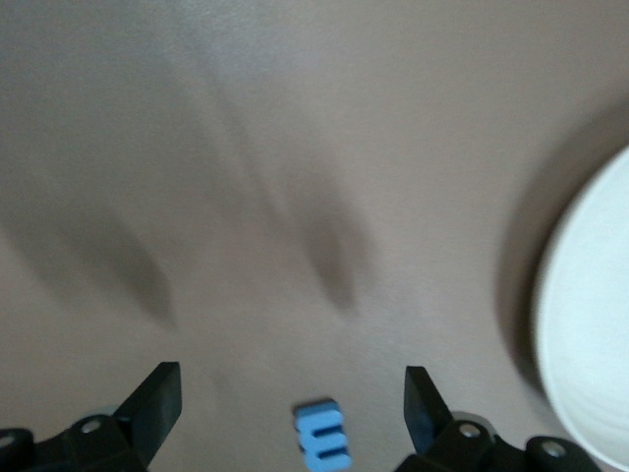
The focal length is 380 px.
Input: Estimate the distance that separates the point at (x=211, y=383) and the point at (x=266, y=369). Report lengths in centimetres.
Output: 2.9 centimetres.
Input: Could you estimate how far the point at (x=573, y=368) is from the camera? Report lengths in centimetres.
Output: 20.7 centimetres.
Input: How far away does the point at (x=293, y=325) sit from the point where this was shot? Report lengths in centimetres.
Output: 19.5 centimetres.
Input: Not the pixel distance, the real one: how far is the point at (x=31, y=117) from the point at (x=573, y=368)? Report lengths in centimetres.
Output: 29.5 centimetres.
